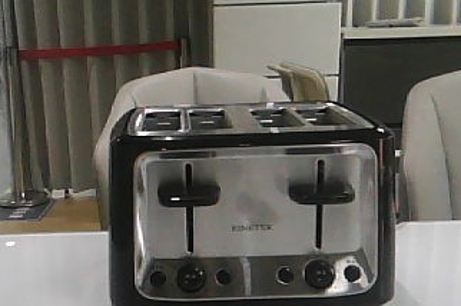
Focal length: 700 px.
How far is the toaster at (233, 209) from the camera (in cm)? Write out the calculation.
Physical span ≈ 25.3 cm
Endpoints: (109, 213), (392, 206)
Span in pixels = √((392 - 109)² + (213 - 206)²) = 283 px
Depth = focal length × physical span / span in pixels = 700 × 25.3 / 283 = 62.6 cm
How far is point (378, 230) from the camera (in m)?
0.629
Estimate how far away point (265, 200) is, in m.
0.618
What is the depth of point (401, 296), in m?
0.704
